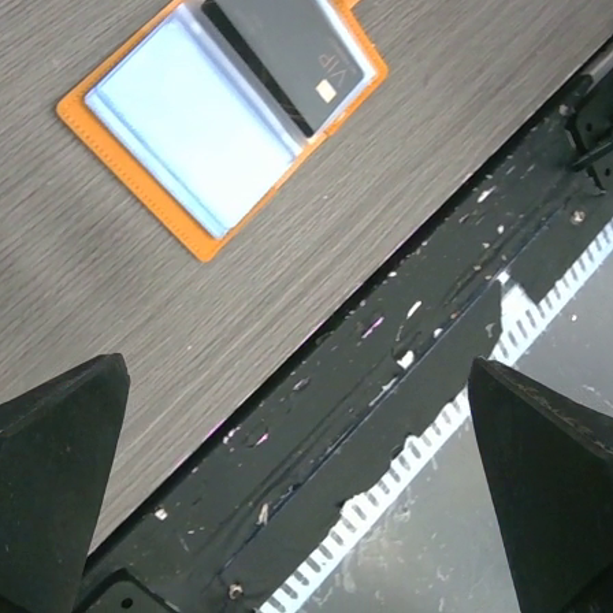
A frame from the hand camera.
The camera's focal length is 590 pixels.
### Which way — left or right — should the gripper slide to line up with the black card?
left

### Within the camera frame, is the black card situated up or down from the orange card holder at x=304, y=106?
up

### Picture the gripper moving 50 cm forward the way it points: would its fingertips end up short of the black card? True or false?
false

